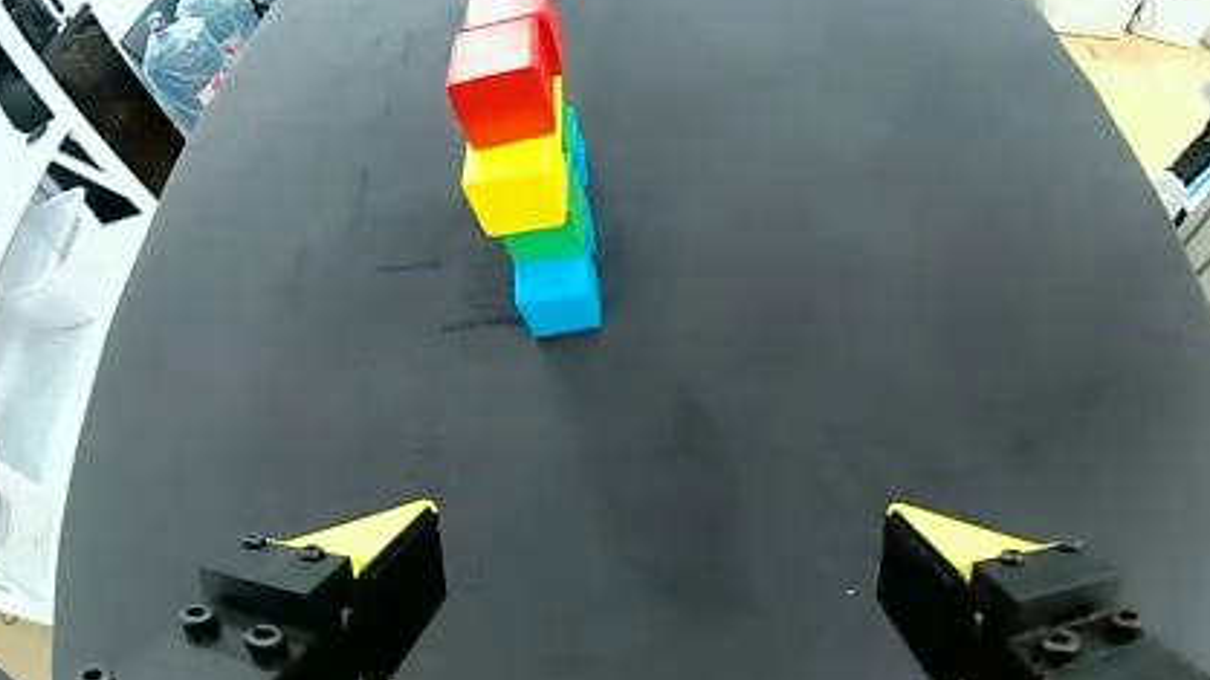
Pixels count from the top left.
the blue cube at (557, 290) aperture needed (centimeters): 3.4
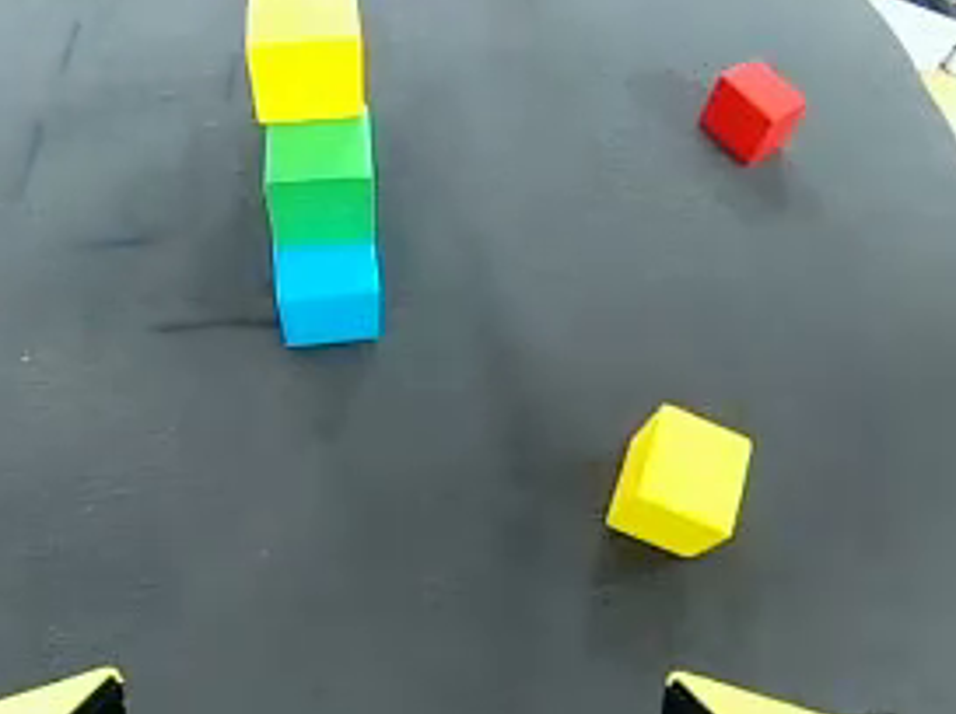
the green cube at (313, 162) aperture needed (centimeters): 2.8
